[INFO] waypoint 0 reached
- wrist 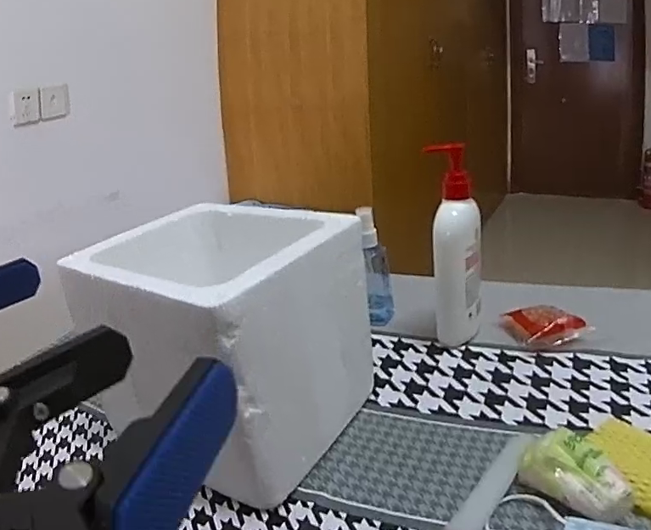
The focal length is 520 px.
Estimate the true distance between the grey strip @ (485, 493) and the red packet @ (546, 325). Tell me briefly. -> About 0.222 m.
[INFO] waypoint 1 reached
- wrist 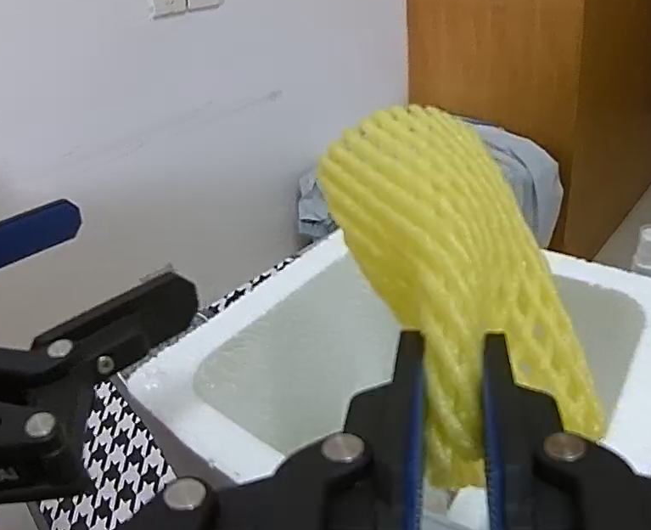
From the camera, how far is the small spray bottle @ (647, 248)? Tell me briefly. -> About 0.297 m from the camera.
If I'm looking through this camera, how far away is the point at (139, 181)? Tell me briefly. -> 1.117 m, roughly.
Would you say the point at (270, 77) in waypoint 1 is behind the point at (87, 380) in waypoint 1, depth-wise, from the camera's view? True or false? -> True
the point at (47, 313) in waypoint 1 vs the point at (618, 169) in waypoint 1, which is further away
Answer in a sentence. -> The more distant is the point at (618, 169) in waypoint 1.
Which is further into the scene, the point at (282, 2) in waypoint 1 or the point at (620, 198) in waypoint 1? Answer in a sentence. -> The point at (620, 198) in waypoint 1 is more distant.
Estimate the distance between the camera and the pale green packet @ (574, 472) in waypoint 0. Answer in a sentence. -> I'd say 0.282 m.
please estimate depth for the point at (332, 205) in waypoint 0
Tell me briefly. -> Roughly 1.732 m from the viewpoint.
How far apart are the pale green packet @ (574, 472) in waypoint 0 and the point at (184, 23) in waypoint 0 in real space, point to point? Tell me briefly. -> About 1.703 m, straight-line.
